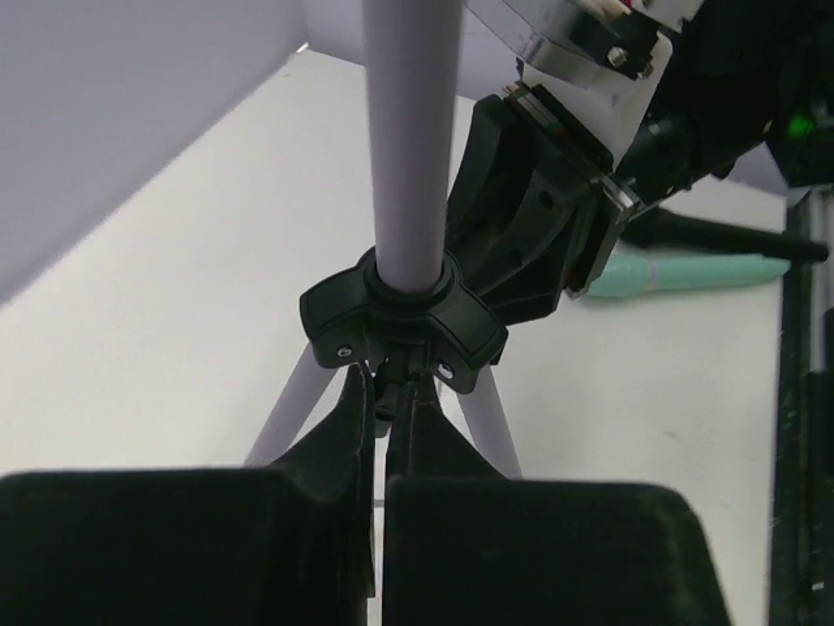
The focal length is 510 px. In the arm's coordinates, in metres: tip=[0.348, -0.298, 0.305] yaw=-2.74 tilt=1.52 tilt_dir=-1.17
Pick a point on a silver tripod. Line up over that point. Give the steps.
Silver tripod: at (412, 35)
Going straight down, the gripper lands at: (400, 574)
Error right in the picture ≈ 0.002 m
Error up in the picture ≈ 0.011 m
Picture right, in the arm's axes = (cos(yaw), sin(yaw)) = (cos(-2.74), sin(-2.74)) = (-0.920, -0.391)
Picture up, in the arm's axes = (-sin(yaw), cos(yaw)) = (0.391, -0.920)
Move = error right × picture right + error up × picture up = 0.002 × (-0.920, -0.391) + 0.011 × (0.391, -0.920) = (0.002, -0.011) m
New position = tip + move = (0.348, -0.298) + (0.002, -0.011) = (0.350, -0.309) m
Length of the move = √(0.002² + (-0.011)²) = 0.011 m
Lined up to begin with (within 0.02 m)? 0.011 < 0.02, so yes
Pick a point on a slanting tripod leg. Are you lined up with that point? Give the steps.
Slanting tripod leg: at (482, 407)
Going straight down, the gripper lands at: (400, 574)
Error right in the picture ≈ 0.028 m
Error up in the picture ≈ 0.001 m
Picture right, in the arm's axes = (cos(yaw), sin(yaw)) = (cos(-2.74), sin(-2.74)) = (-0.920, -0.391)
Picture up, in the arm's axes = (-sin(yaw), cos(yaw)) = (0.391, -0.920)
Move = error right × picture right + error up × picture up = 0.028 × (-0.920, -0.391) + 0.001 × (0.391, -0.920) = (-0.025, -0.012) m
New position = tip + move = (0.348, -0.298) + (-0.025, -0.012) = (0.323, -0.310) m
Length of the move = √((-0.025)² + (-0.012)²) = 0.028 m
Lined up (within 0.02 m)? 0.028 ≥ 0.02, so no
